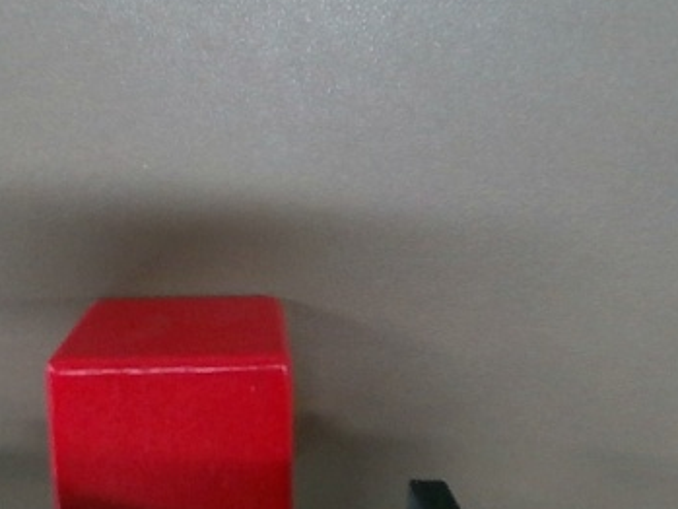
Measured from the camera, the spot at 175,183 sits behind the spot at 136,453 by 4.4 cm.
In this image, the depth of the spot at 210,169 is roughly 18.9 cm.
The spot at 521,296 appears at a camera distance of 20.6 cm.
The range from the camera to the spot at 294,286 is 19.8 cm.
